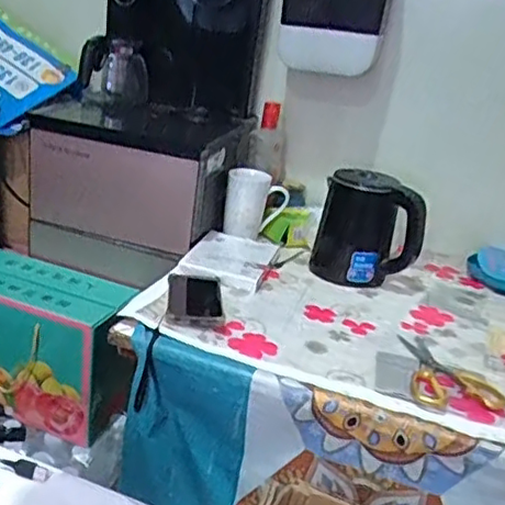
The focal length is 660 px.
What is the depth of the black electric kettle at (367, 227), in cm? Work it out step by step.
Opposite edges: (367, 169), (367, 287)
True span ≈ 19.5 cm
Span in pixels = 287 - 169 = 118 px
Depth = focal length · true span / span in pixels = 660 · 19.5 / 118 = 109.1 cm
